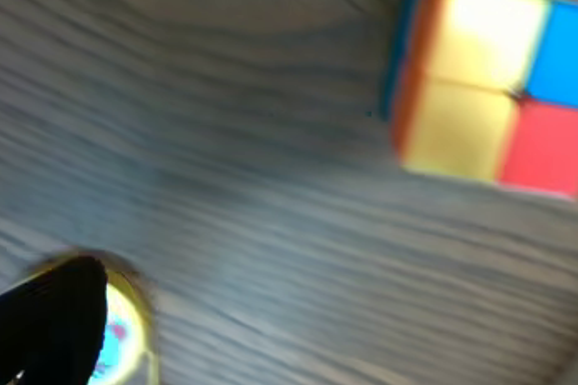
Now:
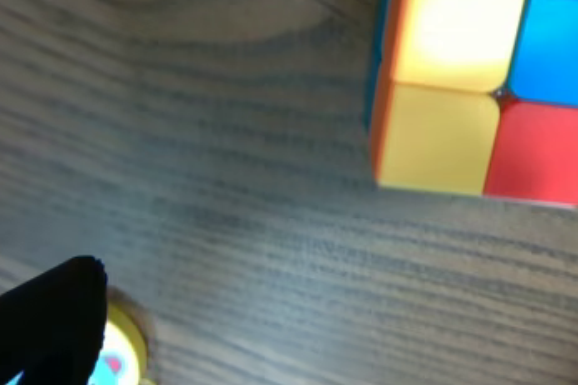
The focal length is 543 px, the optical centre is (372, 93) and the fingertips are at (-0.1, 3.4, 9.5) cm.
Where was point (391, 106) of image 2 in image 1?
[419, 97]
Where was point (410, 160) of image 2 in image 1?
[431, 147]
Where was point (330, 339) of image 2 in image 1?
[326, 316]
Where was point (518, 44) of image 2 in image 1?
[538, 51]
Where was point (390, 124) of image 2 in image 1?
[416, 112]
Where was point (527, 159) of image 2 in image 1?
[535, 153]
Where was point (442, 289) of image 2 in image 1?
[432, 272]
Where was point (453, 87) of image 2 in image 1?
[475, 84]
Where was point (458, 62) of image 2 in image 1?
[483, 62]
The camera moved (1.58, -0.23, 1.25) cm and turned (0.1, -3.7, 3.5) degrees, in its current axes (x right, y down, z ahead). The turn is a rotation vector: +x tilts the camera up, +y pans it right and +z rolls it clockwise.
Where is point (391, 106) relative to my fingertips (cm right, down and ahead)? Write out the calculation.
Same point in image 1: (419, 97)
Lens distortion: small
Corrected for the turn = (419, 97) rotated by (-0.1, 3.7, -3.5) degrees = (455, 94)
Disparity in x = 455 - 391 = 64 px
Pixels from centre = 455 - 372 = 83 px
Depth = (focal length * move right - pixels from centre * move ahead) / disparity = (543 * 1.58 - 83 * 1.25) / 64 = (857.94 - 103.75) / 64 = 754.19 / 64 = 11.8 cm
Right of the camera = (x - centre x) * depth / focal length = (391 - 372) * 11.8 / 543 = 0.4 cm
Down from the camera = (y - centre y) * depth / focal length = (106 - 93) * 11.8 / 543 = 0.3 cm
From the fingertips = (right, down, depth) - fingertips = (0.4, 0.3, 11.8) - (-0.1, 3.4, 9.5) = (0.5, -3.1, 2.3) cm
Would closing now pinch that exact spot? no
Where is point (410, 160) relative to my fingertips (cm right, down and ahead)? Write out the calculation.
Same point in image 1: (431, 147)
Lens distortion: small
Corrected for the turn = (431, 147) rotated by (-0.1, 3.7, -3.5) degrees = (470, 144)
Disparity in x = 470 - 410 = 60 px
Pixels from centre = 470 - 372 = 98 px
Depth = (focal length * move right - pixels from centre * move ahead) / disparity = (543 * 1.58 - 98 * 1.25) / 60 = (857.94 - 122.5) / 60 = 735.44 / 60 = 12.3 cm
Right of the camera = (x - centre x) * depth / focal length = (410 - 372) * 12.3 / 543 = 0.9 cm
Down from the camera = (y - centre y) * depth / focal length = (160 - 93) * 12.3 / 543 = 1.5 cm
From the fingertips = (right, down, depth) - fingertips = (0.9, 1.5, 12.3) - (-0.1, 3.4, 9.5) = (1.0, -1.9, 2.8) cm
Would closing now pinch that exact spot? no
